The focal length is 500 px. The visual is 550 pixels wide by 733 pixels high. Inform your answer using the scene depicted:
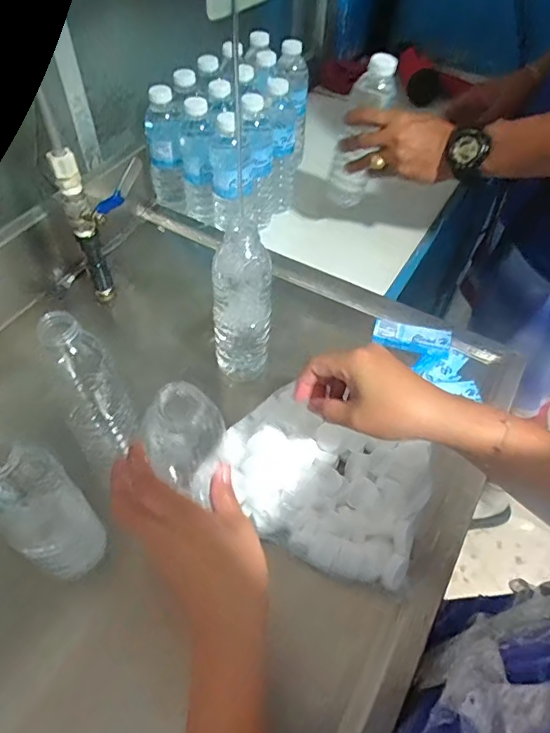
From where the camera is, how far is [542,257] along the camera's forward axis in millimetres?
754

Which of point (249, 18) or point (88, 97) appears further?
point (249, 18)

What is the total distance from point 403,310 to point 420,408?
322mm

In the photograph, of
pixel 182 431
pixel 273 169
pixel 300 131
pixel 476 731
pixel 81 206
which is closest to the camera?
pixel 476 731

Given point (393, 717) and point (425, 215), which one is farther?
point (425, 215)

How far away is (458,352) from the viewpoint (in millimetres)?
638

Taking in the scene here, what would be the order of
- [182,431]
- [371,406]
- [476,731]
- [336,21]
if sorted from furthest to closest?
1. [336,21]
2. [371,406]
3. [182,431]
4. [476,731]

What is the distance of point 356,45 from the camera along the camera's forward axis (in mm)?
1225

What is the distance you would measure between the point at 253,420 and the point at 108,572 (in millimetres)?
202

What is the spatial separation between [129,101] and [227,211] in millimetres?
214

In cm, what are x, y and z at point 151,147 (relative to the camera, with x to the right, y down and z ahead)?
(-18.6, -33.0, 74.7)

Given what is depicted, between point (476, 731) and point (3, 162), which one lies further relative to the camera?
point (3, 162)

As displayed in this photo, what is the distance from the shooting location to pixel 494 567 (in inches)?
53.43

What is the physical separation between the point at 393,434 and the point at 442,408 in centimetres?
4.3

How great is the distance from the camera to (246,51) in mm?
814

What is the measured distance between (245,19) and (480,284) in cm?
69.0

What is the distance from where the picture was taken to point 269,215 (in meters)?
0.847

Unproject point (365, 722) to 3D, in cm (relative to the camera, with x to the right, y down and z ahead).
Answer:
(7.6, 29.7, 41.4)

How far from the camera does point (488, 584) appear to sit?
4.491 feet

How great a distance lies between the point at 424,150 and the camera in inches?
24.50

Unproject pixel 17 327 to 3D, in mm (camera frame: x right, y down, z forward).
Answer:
(-351, -53, 677)

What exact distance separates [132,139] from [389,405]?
0.605m

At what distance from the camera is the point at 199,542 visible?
32.4 cm
